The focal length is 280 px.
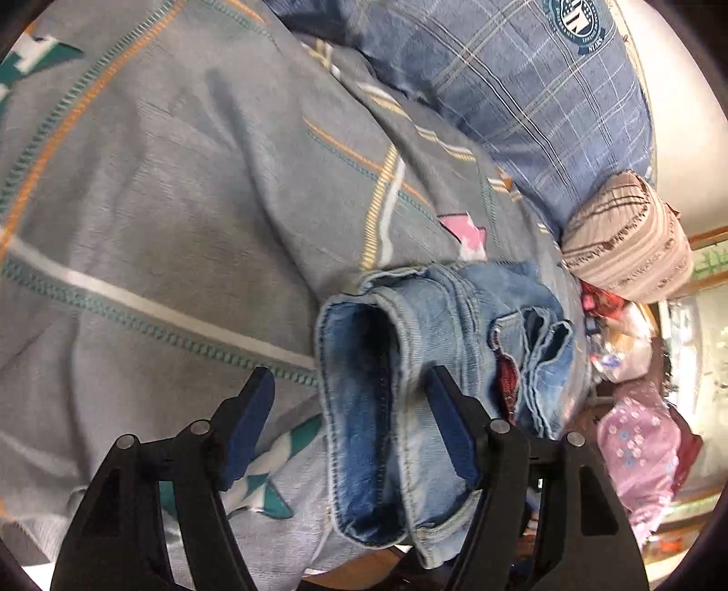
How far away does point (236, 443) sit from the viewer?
0.228ft

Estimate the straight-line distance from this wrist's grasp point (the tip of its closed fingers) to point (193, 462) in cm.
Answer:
8.7

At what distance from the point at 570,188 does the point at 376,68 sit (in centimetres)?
50.2

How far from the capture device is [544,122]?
1.112 ft

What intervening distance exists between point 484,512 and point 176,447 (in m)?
0.08

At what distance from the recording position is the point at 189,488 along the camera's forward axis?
4.6 centimetres

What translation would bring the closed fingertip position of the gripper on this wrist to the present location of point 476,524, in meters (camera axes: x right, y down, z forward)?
(0.026, 0.013, -0.090)

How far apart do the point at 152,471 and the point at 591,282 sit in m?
0.90

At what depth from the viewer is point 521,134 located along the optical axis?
1.204 ft

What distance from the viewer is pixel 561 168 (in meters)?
0.42

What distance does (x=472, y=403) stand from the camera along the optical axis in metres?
0.09

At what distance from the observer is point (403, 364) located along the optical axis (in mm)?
111

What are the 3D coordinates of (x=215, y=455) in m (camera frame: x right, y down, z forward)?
(-0.039, 0.044, 0.062)

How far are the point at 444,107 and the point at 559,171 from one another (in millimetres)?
314

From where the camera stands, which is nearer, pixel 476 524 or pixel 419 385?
pixel 476 524

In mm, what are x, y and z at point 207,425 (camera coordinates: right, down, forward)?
(-44, 38, 69)

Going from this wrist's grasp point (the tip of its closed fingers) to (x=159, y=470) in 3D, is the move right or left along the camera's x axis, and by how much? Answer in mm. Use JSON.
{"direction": "left", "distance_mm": 56}

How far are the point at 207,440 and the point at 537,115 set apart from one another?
57.6cm

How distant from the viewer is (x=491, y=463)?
0.197ft

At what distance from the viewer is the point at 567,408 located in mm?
481

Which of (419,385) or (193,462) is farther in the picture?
(419,385)

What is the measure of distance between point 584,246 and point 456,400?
653 mm

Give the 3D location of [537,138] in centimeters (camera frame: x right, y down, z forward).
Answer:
(33.7, -29.8, 37.0)
